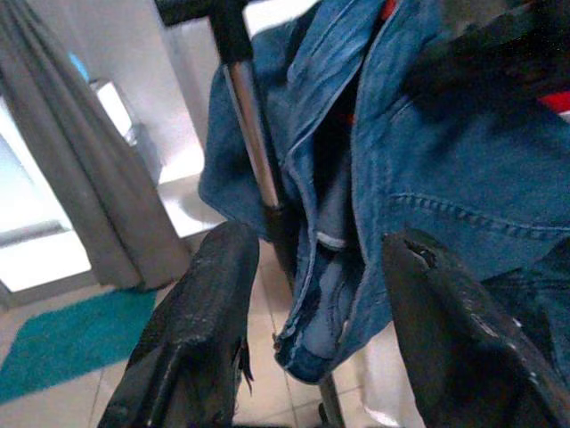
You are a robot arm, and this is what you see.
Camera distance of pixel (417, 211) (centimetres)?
26.7 centimeters
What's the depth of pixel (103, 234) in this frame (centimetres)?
106.5 centimeters
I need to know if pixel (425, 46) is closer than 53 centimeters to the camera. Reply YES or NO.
YES
